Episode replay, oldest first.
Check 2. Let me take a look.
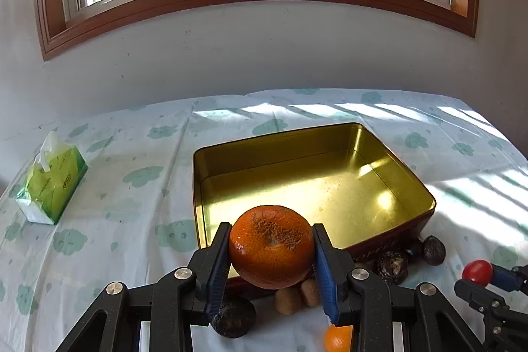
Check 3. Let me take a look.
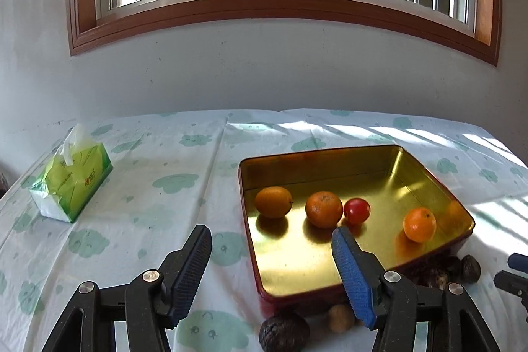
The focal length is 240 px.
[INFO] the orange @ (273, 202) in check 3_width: 4.2cm
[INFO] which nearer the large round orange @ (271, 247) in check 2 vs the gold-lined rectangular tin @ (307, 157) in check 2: The large round orange
